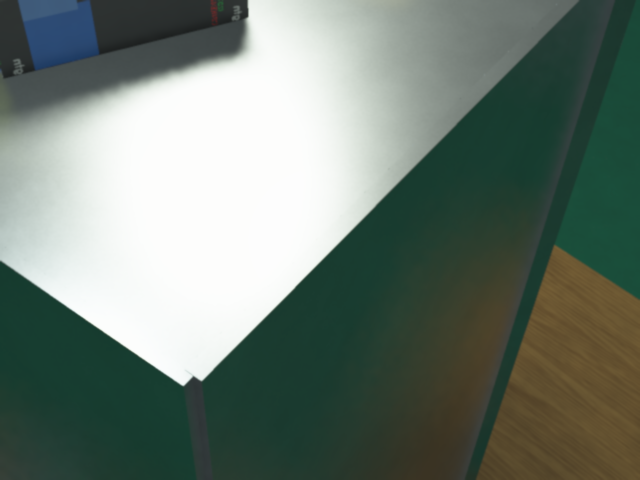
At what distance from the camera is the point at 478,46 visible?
317mm

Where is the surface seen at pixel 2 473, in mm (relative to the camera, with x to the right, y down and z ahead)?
(-145, 107, 408)

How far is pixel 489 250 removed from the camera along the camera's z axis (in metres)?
0.407

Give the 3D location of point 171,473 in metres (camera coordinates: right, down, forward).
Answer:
(-0.044, 0.069, 0.262)

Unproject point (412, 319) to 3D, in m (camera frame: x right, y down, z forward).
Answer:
(0.037, 0.031, 0.352)

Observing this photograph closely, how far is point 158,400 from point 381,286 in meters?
0.096

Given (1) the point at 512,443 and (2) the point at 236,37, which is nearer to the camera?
(2) the point at 236,37

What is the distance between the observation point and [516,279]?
19.46 inches

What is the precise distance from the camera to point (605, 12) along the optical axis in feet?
1.250

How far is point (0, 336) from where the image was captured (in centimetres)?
28.4

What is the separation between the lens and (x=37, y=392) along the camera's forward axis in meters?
0.296

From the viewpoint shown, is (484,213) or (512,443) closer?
(484,213)

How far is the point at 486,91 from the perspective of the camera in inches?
11.76

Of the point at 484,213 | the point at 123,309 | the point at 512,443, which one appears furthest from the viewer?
the point at 512,443

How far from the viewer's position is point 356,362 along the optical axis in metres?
0.317

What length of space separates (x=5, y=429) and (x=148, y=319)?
0.158 metres

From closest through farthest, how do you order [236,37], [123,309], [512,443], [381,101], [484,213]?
[123,309] → [381,101] → [236,37] → [484,213] → [512,443]

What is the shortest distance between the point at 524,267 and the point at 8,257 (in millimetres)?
323

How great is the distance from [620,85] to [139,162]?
2.397 meters

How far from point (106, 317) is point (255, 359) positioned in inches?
1.60

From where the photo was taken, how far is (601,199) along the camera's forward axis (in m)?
2.151

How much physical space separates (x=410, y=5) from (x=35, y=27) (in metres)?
0.135
